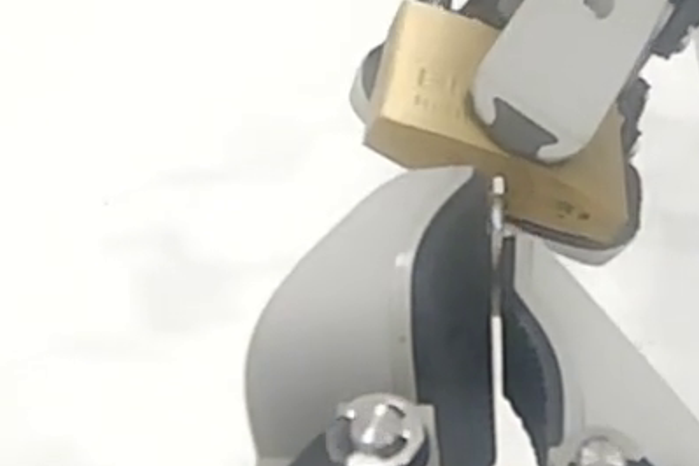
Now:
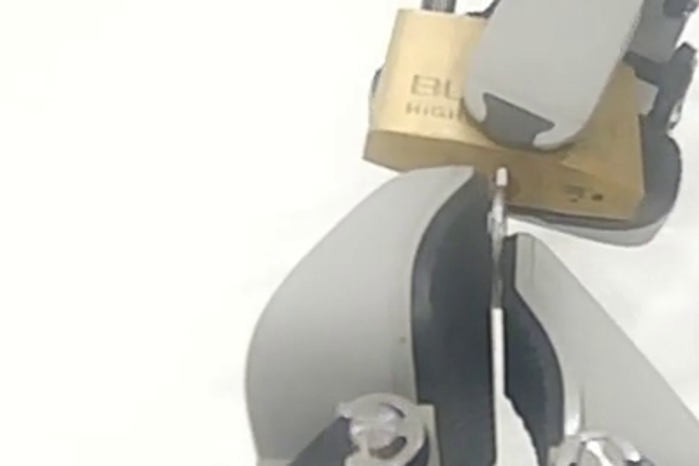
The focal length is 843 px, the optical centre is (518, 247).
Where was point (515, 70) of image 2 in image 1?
[526, 81]
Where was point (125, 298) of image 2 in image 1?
out of view
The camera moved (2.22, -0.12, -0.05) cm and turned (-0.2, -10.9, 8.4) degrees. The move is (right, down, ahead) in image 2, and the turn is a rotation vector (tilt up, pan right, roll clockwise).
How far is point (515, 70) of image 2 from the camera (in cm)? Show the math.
Match in image 1: (526, 81)
Lens distortion: small
With the camera's turn undone = (526, 81) rotated by (0.2, 10.9, -8.4) degrees = (663, 64)
Parallax in x = 663 - 515 = 148 px
Pixels from centre = 663 - 518 = 145 px
Depth = (focal length × move right - pixels from centre × move ahead) / parallax = (843 × 2.22 - 145 × (-0.05)) / 148 = (1871.46 - (-7.25)) / 148 = 1878.71 / 148 = 12.7 cm
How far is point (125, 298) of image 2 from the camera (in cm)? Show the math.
Match in image 1: out of view, so can't triangulate
Depth by eye ≈ 37.1 cm
